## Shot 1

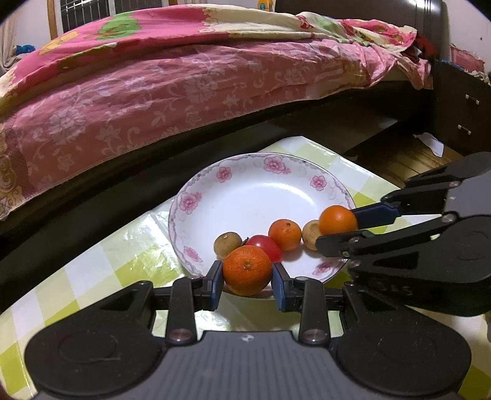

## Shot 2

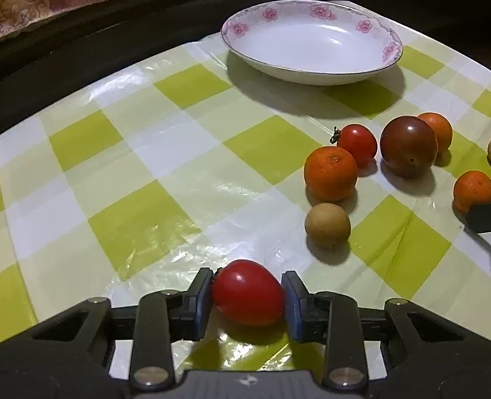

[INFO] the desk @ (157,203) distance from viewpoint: 21 centimeters
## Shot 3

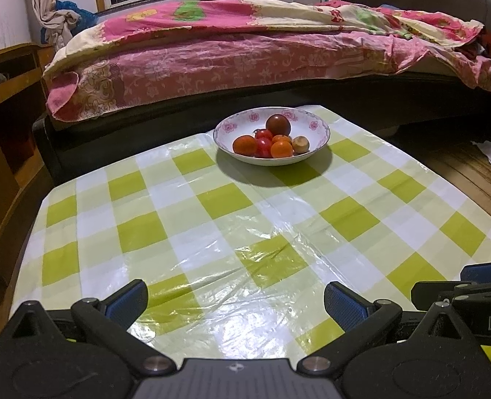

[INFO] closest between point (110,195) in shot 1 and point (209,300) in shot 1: point (209,300) in shot 1
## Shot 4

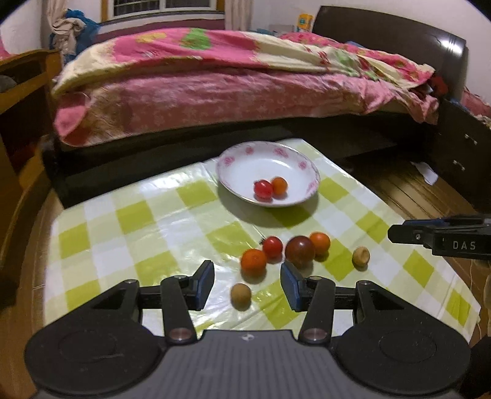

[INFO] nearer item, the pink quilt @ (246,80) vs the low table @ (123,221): the low table
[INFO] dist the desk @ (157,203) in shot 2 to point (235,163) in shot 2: 6 centimeters
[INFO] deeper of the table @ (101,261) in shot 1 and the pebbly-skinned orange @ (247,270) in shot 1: the table
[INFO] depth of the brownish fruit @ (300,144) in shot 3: 39 centimeters
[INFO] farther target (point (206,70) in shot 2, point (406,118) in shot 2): point (206,70) in shot 2
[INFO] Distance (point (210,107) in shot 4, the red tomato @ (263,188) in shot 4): 19 centimeters
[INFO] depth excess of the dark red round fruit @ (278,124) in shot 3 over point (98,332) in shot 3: 36 centimeters
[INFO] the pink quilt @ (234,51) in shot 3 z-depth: 46 centimeters
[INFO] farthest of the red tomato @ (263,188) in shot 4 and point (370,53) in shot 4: point (370,53) in shot 4
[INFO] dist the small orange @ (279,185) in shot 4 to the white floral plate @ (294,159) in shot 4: 10 centimeters
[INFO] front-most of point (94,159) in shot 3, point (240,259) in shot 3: point (240,259) in shot 3
